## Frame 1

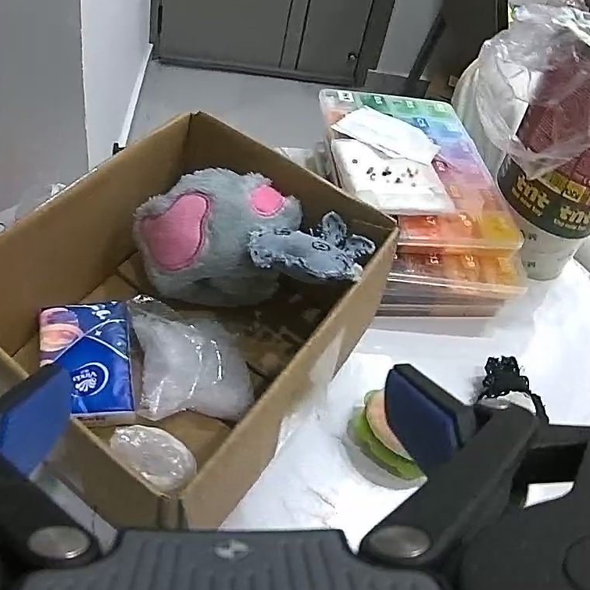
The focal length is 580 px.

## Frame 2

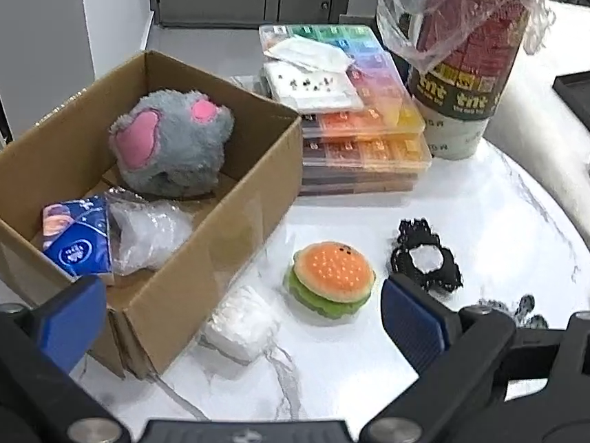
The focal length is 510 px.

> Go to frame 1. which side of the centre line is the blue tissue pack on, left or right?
Left
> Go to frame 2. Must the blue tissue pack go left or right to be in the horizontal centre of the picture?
Right
